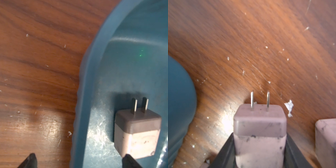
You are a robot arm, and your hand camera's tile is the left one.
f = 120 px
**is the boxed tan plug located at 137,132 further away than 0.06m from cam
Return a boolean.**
true

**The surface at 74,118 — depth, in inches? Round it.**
5in

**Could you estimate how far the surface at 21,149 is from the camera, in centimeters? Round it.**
12cm

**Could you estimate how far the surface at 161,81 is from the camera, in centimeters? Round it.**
14cm

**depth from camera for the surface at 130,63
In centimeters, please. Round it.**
12cm

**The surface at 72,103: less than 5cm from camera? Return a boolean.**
false

